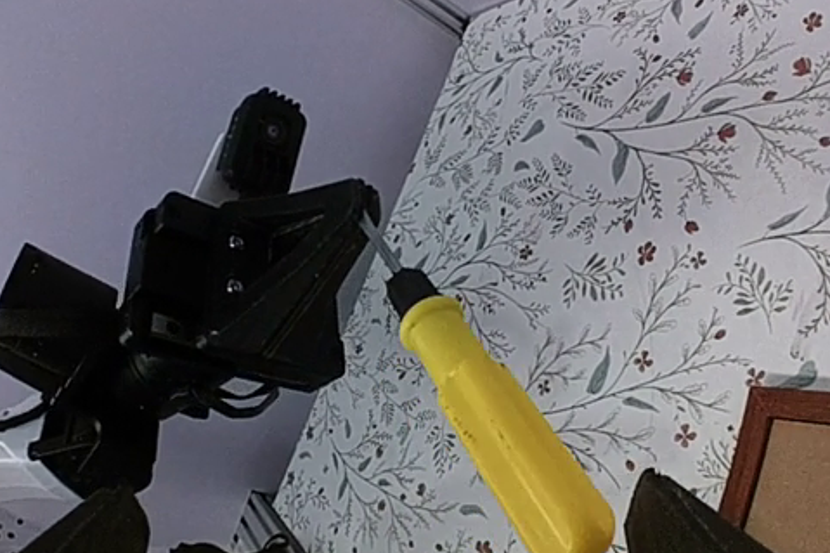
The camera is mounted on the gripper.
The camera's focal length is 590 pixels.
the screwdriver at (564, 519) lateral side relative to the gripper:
right
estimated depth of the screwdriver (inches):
4
